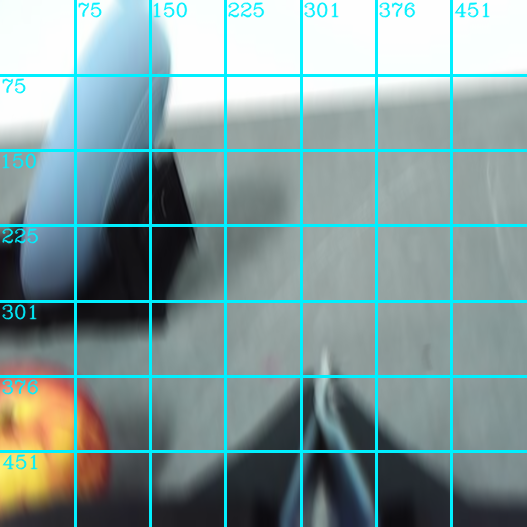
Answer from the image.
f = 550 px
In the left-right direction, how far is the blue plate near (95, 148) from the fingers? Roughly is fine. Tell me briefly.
About 113 mm left, I think.
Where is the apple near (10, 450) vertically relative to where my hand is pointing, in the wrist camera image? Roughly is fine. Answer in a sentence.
Moving 57 mm down aligns it.
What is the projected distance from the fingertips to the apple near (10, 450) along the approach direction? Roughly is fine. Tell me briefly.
About 51 mm.
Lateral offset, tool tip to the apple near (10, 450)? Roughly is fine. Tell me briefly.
Approximately 114 mm left.
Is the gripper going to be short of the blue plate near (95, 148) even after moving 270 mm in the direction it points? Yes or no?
No
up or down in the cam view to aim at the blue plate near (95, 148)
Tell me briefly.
Up, toward the blue plate near (95, 148).
